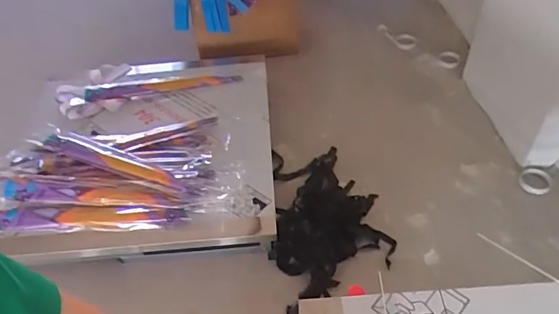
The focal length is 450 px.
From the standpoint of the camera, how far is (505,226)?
1206 mm

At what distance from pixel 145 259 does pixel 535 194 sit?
1037 millimetres

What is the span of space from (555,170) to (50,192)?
4.447 feet

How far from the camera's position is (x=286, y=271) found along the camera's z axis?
3.746 feet

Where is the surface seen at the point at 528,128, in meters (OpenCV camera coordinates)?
(0.966, -0.109, 1.758)

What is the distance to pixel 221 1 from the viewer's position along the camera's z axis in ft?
4.869

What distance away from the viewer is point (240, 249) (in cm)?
114.0

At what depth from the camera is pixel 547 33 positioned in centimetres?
154.2

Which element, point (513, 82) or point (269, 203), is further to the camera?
point (513, 82)

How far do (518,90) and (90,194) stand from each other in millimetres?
1504

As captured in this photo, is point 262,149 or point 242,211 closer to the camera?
point 242,211

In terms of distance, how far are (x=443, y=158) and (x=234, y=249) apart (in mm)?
683

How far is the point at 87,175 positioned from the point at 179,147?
0.851 feet

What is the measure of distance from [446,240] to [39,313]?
107.3 centimetres

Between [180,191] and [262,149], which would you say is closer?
[180,191]

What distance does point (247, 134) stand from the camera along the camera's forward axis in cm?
132.1

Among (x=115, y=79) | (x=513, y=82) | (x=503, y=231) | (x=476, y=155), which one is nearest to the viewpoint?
(x=503, y=231)

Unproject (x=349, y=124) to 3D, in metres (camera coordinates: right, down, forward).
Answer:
(0.221, -0.102, 1.425)

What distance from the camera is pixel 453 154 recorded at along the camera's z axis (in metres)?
1.363

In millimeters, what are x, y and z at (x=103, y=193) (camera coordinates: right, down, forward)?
(-448, 93, 1152)

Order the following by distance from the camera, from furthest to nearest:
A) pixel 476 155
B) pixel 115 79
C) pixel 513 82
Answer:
pixel 513 82
pixel 115 79
pixel 476 155

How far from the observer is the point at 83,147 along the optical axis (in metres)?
1.258

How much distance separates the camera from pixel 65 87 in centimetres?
142.9
